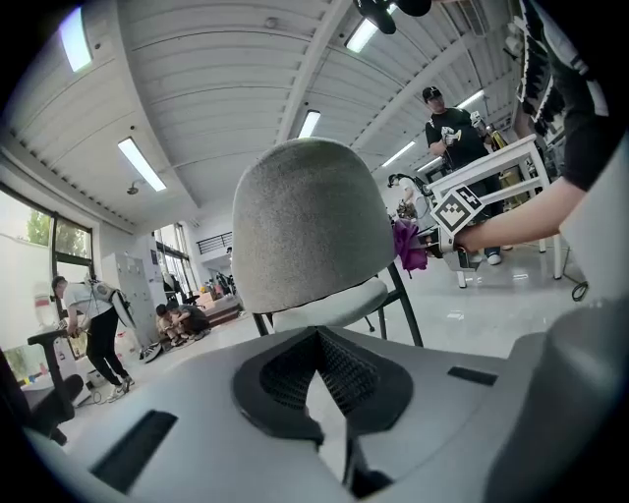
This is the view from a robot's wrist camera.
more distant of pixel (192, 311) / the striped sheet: No striped sheet in this image
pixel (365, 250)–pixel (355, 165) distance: 15 cm
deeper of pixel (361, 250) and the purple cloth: The purple cloth
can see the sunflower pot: No
